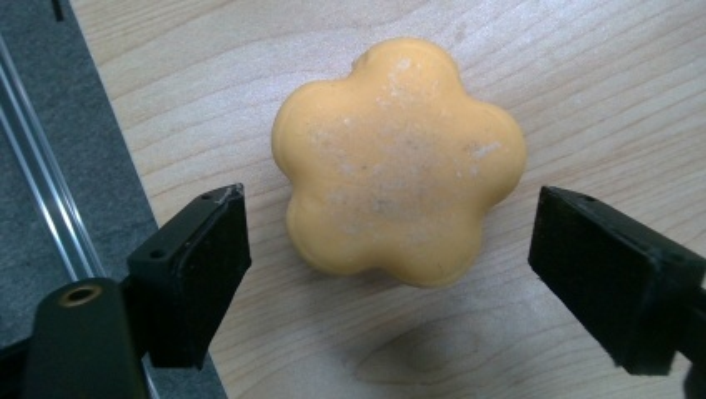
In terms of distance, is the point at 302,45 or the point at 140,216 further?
the point at 140,216

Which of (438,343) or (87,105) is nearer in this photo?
(438,343)

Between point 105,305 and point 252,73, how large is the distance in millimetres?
82

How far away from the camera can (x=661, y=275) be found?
60 millimetres

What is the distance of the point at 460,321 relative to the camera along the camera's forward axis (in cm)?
12.2

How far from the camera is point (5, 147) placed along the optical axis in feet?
2.738

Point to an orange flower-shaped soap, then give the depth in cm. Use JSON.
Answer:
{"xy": [398, 163], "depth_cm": 8.3}

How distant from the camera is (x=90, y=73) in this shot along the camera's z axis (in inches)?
31.44

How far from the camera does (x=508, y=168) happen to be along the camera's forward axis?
0.084 m

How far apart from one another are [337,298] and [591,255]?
0.078 meters

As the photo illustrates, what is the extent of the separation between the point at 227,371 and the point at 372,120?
106mm

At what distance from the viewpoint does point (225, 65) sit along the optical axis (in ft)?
0.385

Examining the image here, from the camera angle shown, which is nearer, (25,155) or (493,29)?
(493,29)

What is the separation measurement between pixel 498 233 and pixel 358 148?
0.062m

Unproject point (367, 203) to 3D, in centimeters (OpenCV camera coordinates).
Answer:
(0.3, 0.1, 8.5)

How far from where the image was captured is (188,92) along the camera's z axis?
11.9 centimetres

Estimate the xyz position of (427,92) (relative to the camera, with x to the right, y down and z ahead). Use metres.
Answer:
(0.017, -0.025, 0.082)

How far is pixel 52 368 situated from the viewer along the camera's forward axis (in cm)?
4.9
